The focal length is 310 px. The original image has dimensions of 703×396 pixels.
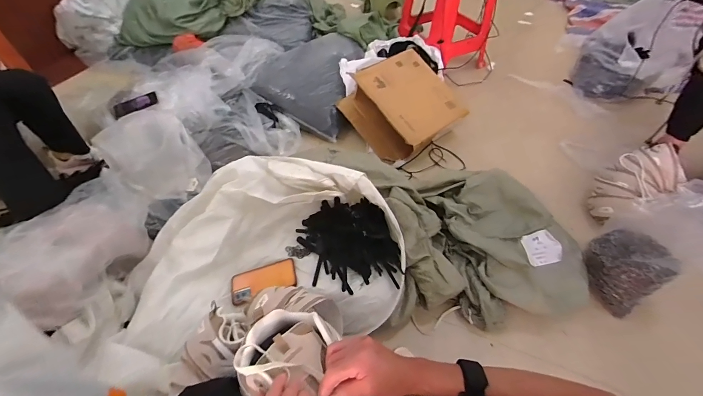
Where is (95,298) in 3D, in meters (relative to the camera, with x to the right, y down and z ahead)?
(-0.658, 0.258, 0.811)

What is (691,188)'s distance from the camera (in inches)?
42.92

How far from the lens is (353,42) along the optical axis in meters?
1.54

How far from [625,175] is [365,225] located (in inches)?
34.55

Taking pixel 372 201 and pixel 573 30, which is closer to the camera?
pixel 372 201

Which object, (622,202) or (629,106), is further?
(629,106)

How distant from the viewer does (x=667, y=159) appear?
3.336 feet

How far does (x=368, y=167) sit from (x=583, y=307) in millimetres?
722

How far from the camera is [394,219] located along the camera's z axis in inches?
31.18

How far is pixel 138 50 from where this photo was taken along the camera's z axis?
5.658 feet

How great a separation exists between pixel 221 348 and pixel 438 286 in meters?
0.51

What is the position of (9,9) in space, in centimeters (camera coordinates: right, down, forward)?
(-190.5, -105.2, 175.4)

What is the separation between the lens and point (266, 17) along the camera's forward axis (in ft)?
5.70

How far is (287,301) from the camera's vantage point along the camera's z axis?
65.7 centimetres

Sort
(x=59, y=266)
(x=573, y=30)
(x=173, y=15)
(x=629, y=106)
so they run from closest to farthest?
(x=59, y=266), (x=629, y=106), (x=173, y=15), (x=573, y=30)

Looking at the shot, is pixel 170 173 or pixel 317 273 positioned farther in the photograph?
pixel 170 173

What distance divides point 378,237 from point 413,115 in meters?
0.61

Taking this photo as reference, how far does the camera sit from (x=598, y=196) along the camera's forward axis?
1056mm

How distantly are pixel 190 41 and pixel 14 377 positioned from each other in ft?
5.58

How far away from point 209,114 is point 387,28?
116.3 centimetres

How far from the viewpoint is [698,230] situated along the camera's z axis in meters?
0.96

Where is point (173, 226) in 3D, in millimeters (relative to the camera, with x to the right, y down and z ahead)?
(-503, 80, 891)

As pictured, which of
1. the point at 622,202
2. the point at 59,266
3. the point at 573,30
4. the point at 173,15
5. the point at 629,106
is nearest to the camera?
the point at 59,266
